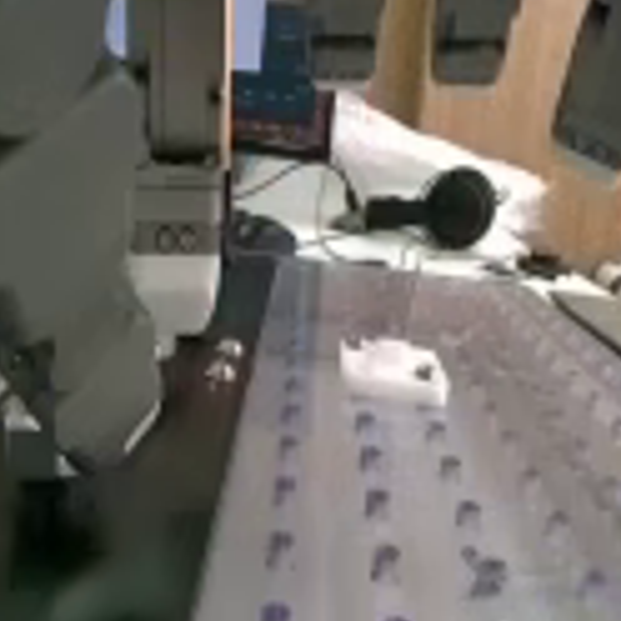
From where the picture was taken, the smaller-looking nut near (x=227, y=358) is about 23.8cm away.
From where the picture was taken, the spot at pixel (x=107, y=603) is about 11.9cm away.
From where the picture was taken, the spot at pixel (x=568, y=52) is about 244.1cm away.
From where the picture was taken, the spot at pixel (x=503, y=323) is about 35.6cm away.
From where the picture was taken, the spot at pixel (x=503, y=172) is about 118.4cm away.
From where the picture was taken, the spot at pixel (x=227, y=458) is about 17.3cm away.
